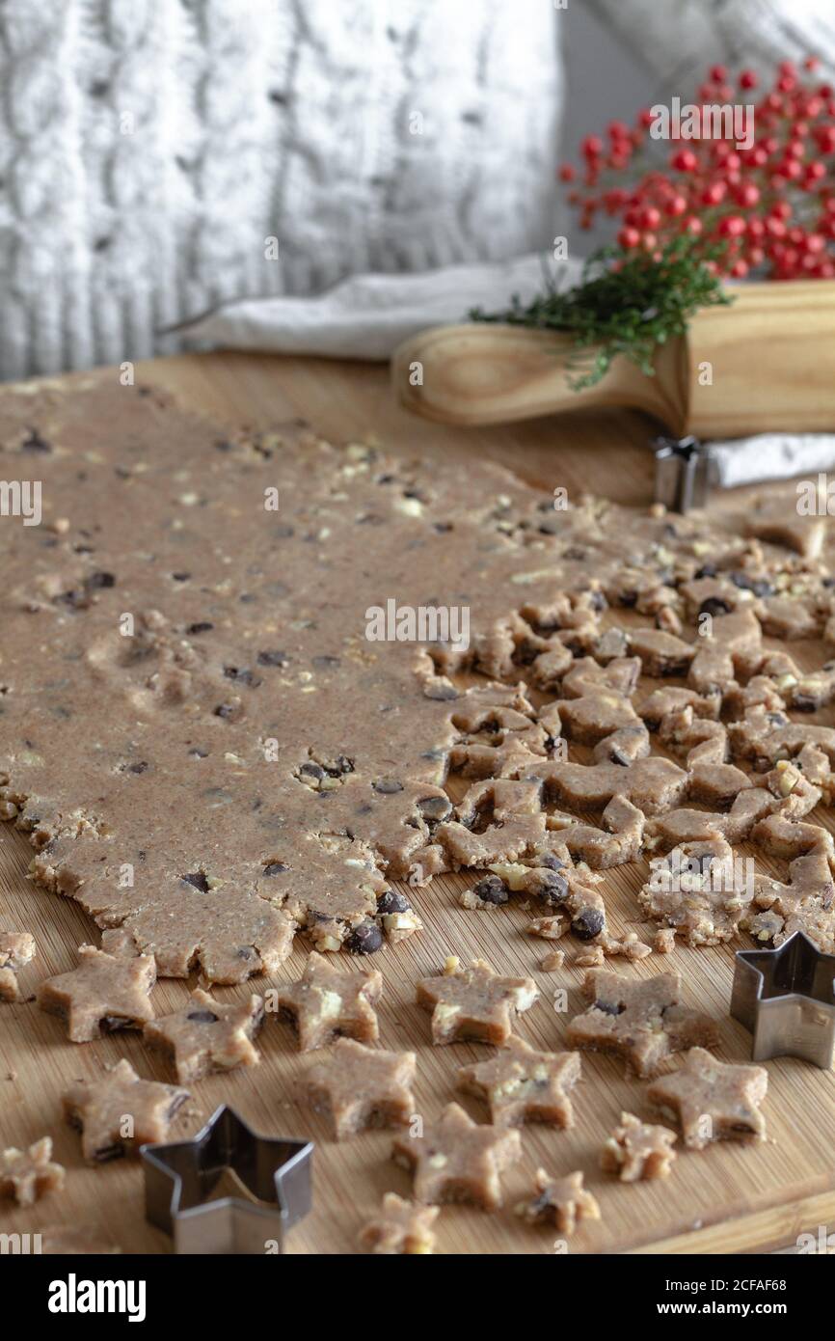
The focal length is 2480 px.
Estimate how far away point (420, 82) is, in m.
1.091
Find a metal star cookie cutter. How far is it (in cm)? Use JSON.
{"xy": [227, 1214], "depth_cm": 66.3}
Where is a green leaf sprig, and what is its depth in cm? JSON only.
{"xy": [622, 306], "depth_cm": 96.0}
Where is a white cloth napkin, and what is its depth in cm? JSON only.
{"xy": [375, 308], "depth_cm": 106.7}
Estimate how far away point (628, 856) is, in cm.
77.6
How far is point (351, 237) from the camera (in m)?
1.119
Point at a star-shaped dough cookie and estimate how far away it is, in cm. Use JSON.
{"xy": [636, 1020], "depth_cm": 71.8}
